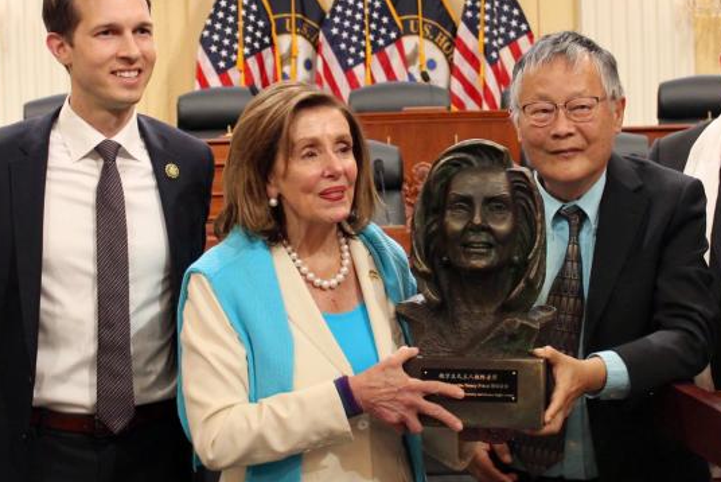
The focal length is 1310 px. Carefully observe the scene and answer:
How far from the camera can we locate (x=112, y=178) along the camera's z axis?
220cm

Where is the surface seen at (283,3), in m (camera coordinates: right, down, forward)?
(-0.53, -1.63, 8.94)

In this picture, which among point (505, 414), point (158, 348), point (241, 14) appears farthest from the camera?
point (241, 14)

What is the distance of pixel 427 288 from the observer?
1917 mm

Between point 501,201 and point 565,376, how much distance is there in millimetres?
266

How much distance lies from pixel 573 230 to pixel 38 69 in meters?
7.62

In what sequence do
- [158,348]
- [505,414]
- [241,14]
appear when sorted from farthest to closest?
[241,14] → [158,348] → [505,414]

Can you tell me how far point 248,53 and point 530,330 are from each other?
717 cm

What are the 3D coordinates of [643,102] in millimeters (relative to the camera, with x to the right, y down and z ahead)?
(2024, -987, 9430)

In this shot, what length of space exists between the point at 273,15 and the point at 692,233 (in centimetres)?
708

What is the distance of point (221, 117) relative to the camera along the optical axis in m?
7.06

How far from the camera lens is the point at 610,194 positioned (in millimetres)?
2094

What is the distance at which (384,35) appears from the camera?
8913mm

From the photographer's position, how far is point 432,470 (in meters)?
3.56

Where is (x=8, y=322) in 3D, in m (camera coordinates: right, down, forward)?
(-0.57, 0.13, 2.12)

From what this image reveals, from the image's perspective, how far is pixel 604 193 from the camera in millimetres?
2102

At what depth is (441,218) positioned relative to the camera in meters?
1.93

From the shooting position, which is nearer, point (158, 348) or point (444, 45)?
point (158, 348)

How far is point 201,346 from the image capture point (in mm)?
1892

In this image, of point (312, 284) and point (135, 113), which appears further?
point (135, 113)

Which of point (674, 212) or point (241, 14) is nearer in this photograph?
point (674, 212)

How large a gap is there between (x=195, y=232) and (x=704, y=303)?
0.85 metres

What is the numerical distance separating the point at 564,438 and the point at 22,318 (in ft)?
2.90
